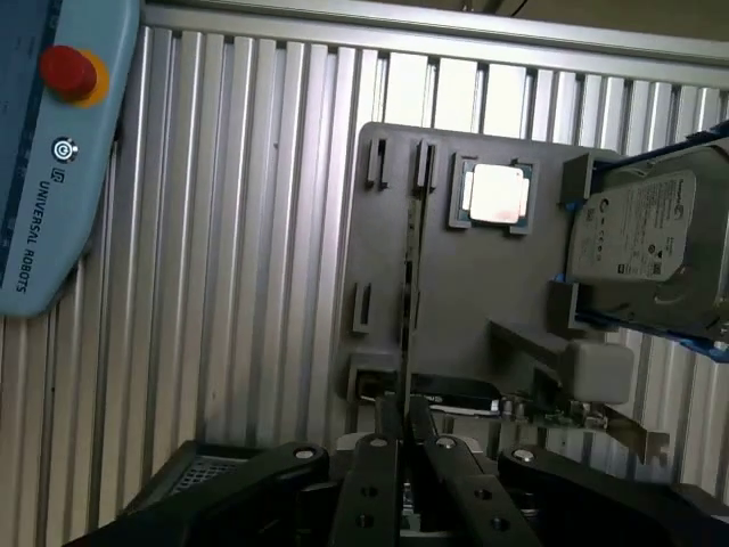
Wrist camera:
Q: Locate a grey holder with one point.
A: x=456, y=309
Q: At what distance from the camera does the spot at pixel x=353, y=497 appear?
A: About 83 mm
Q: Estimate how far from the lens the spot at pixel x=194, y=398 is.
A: About 354 mm
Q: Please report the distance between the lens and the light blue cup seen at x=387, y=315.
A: Not visible
